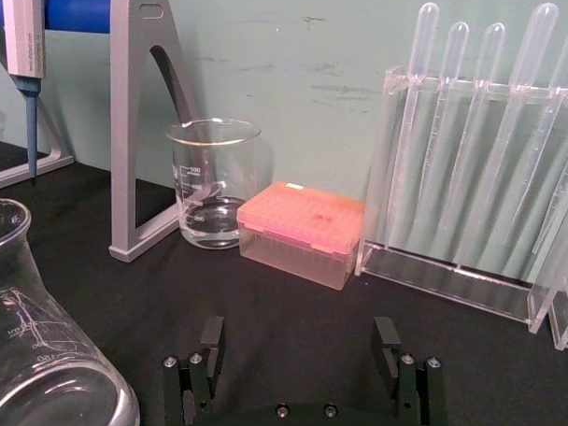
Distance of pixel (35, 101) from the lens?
Pixel (35, 101) sits about 14.0 in away.
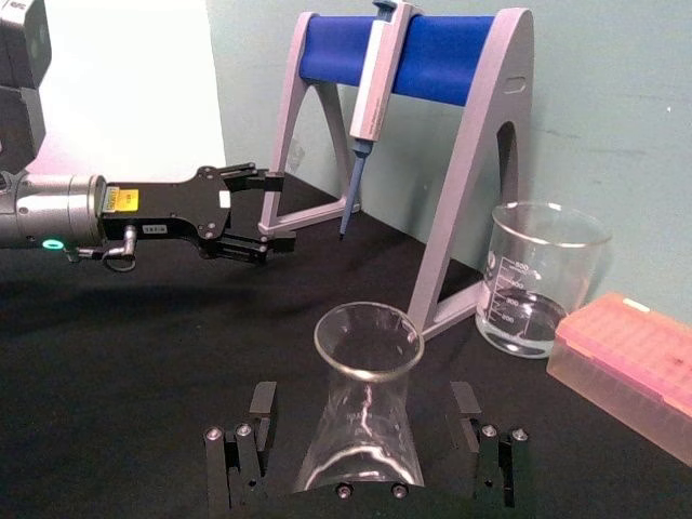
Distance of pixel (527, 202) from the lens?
Pixel (527, 202) sits about 15.7 in away.
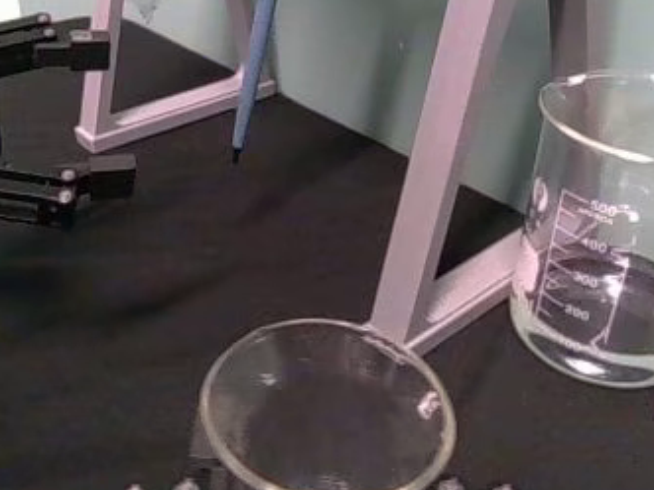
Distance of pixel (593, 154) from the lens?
Pixel (593, 154) sits about 12.0 in away.
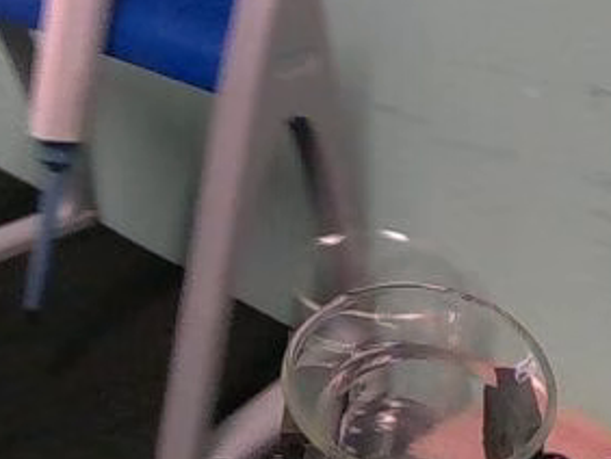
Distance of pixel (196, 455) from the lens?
Pixel (196, 455) sits about 17.4 in away.
